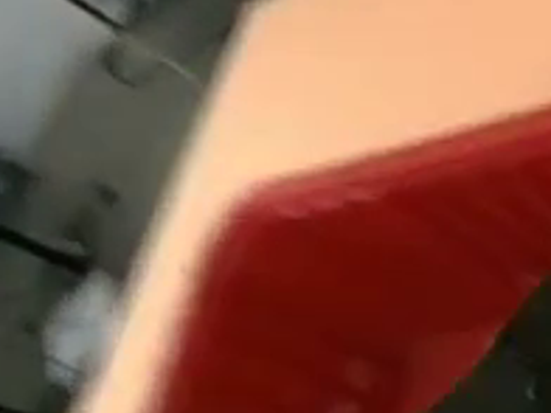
### how far away is the point at <473, 169> from the point at <161, 408>
(Unit: mm)
239 millimeters

### Tell me how far into the scene the point at <473, 169> sits, measured from the camera. (Unit: mm)
501 millimeters

### Please report the distance between the lens and the point at <310, 37>. (Unit: mm)
1260 millimeters

### For this image, is the point at <358, 375> less than 1000 millimeters away from the camera? (yes/no)
yes

